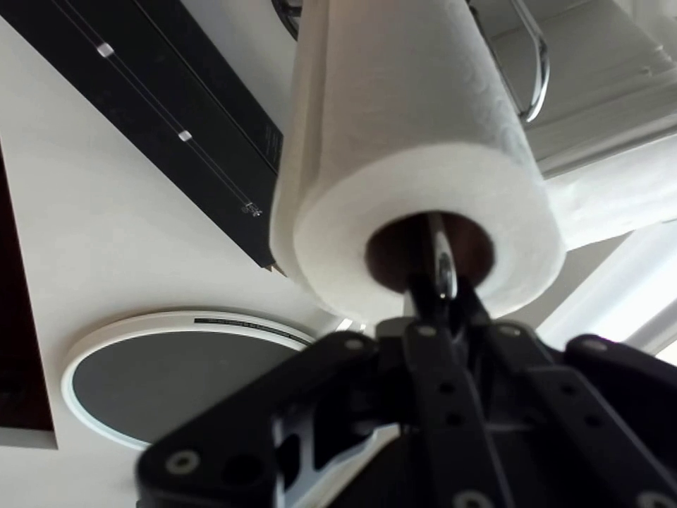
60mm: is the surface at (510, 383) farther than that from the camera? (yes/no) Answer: yes
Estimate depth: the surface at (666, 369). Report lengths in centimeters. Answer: 11.2
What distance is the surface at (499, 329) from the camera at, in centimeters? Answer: 12.8
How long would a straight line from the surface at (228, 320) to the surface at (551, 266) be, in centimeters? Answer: 58.5
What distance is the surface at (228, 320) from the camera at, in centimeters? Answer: 70.8
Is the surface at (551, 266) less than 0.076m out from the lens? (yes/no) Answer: no
